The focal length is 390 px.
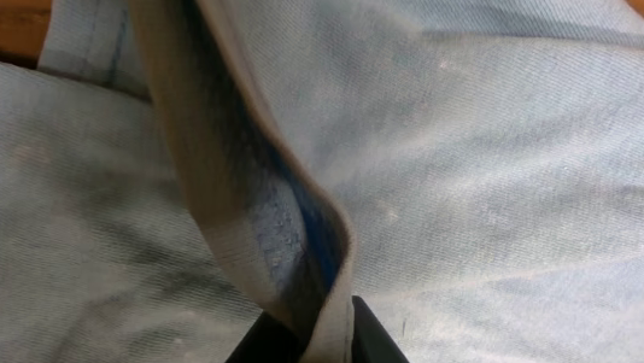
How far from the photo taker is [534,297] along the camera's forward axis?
0.147 m

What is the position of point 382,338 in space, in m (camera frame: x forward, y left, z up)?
(0.070, -0.011, -0.028)

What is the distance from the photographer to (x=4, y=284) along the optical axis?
0.352ft

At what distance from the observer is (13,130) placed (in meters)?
0.096

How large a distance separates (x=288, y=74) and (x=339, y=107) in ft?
0.055

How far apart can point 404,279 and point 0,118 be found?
0.121m

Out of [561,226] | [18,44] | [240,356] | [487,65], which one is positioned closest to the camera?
[240,356]

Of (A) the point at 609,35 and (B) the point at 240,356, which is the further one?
(A) the point at 609,35

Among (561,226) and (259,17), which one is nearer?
(259,17)

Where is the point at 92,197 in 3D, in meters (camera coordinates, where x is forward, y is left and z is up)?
(0.105, 0.062, -0.004)

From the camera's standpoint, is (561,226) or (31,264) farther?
(561,226)

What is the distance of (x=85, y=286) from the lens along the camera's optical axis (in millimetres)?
110

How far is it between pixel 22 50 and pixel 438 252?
0.129 m

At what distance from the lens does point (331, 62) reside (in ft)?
0.349

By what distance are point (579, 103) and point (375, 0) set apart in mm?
75

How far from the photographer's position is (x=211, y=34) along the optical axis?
0.320 ft

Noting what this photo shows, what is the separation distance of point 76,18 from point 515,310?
0.549ft

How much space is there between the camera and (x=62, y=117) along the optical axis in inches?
3.83

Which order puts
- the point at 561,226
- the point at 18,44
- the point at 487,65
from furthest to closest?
the point at 561,226 > the point at 487,65 > the point at 18,44

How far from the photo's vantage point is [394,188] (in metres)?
0.122

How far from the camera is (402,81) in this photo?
0.111m

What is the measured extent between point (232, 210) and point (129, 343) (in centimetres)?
5.1

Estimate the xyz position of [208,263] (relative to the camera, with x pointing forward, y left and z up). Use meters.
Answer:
(0.116, 0.034, -0.024)
